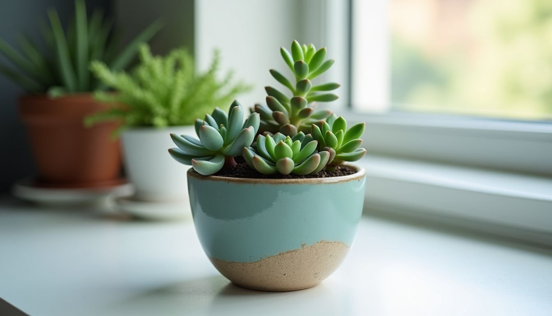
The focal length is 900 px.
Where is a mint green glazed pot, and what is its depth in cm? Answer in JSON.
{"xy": [277, 227], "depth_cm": 64.1}
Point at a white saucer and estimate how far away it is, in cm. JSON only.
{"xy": [67, 194], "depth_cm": 96.3}
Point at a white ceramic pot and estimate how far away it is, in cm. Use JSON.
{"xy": [155, 163], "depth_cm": 89.8}
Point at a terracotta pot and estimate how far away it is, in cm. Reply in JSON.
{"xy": [70, 141], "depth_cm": 98.5}
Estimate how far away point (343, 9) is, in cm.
109.9
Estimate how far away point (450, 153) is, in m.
0.962
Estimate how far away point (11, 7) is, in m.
1.069
